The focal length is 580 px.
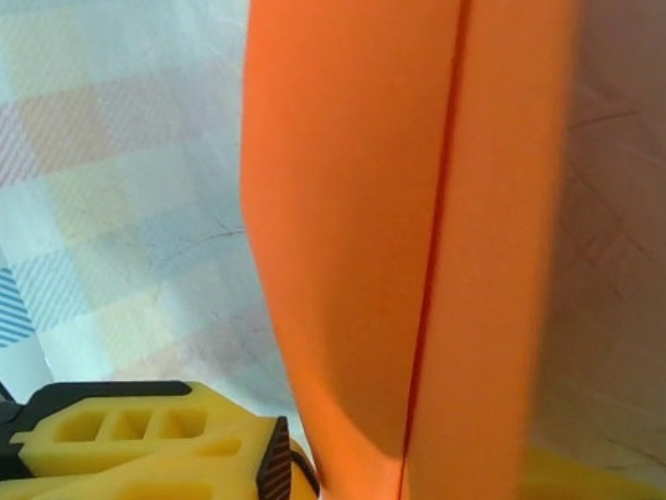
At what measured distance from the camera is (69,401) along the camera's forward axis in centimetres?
14.4

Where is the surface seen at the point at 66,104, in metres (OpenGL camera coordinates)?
(-0.107, 0.059, -0.230)

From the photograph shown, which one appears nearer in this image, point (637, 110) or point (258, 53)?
point (637, 110)

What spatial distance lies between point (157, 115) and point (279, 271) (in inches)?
2.95

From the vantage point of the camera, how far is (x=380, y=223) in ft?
0.297

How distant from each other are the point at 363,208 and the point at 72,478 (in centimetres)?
8.4

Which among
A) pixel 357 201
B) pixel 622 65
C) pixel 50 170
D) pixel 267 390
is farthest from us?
pixel 50 170

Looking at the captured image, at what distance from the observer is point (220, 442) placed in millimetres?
81

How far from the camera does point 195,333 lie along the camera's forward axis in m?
0.206

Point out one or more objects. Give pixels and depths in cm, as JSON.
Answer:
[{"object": "folded paper", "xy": [360, 167], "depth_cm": 8.9}]

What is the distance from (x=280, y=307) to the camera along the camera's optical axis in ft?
0.402

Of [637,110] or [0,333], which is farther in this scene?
[0,333]

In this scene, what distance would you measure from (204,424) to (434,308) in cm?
7.6

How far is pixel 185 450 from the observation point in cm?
7.7

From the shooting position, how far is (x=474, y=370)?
0.081 metres

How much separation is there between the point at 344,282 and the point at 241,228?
0.055 meters

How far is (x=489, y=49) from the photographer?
66 mm

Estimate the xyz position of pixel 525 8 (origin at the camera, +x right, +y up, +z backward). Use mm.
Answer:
(21, 27, -62)
